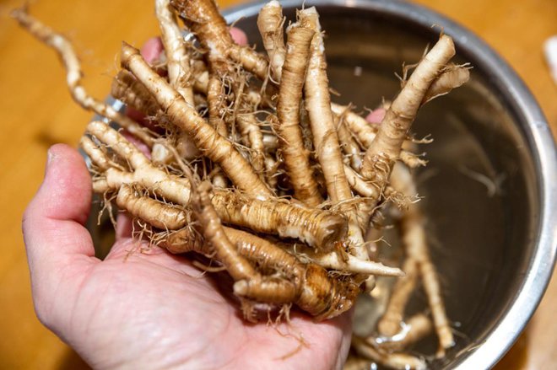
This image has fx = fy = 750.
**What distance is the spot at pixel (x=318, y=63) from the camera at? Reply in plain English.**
About 29.6 centimeters from the camera.

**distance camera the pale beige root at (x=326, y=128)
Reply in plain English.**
Approximately 29.6 centimeters.

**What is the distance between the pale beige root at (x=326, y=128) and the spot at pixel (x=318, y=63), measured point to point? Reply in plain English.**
Around 2.6 centimeters.

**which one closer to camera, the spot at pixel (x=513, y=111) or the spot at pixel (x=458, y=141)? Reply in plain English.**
The spot at pixel (x=513, y=111), I think.

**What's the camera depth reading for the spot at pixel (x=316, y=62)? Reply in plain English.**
Roughly 29.6 centimeters from the viewpoint.

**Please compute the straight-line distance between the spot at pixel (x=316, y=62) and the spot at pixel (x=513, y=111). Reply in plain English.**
About 9.6 centimeters, straight-line.

